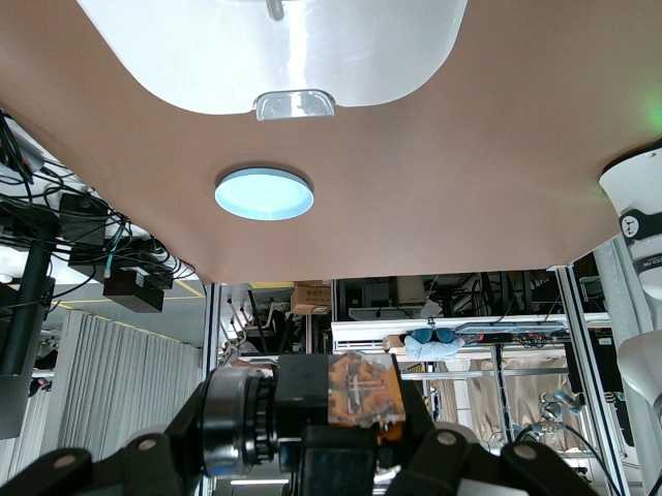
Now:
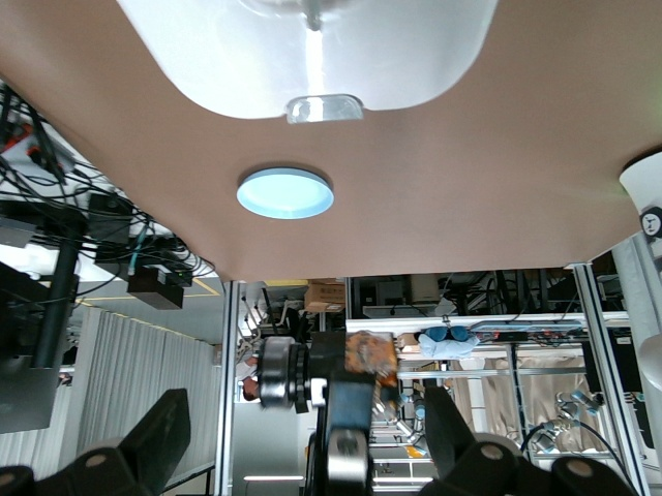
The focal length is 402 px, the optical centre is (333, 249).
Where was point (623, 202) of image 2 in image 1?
[603, 204]
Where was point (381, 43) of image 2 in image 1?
[350, 35]
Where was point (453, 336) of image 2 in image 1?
[438, 338]
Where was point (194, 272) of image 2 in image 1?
[175, 274]
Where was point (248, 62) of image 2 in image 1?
[211, 53]
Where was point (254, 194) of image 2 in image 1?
[233, 195]
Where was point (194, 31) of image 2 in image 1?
[150, 18]
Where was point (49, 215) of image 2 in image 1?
[18, 215]
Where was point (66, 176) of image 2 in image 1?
[34, 174]
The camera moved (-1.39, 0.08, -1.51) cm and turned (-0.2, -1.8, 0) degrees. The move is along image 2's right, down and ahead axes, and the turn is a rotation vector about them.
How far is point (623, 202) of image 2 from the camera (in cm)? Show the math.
In image 1: (603, 204)
Lens distortion: small
Corrected for the turn = (603, 204) rotated by (0.2, 1.8, 0) degrees = (622, 202)
Disparity in x = 622 − 623 = -1 px, too small to triangulate
Depth by eye ≈ 86.5 cm
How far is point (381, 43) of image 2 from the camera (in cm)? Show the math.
In image 1: (350, 35)
Lens distortion: small
Corrected for the turn = (350, 35) rotated by (0.2, 1.8, 0) degrees = (363, 33)
Disparity in x = 363 − 381 = -18 px
Pixels from centre = 363 − 333 = 30 px
Depth = (focal length × move right − pixels from centre × move ahead) ÷ disparity = (402 × (-1.39) − 30 × (-1.51)) ÷ (-18) = (-558.78 − (-45.3)) ÷ (-18) = -513.48 ÷ (-18) = 28.5 cm
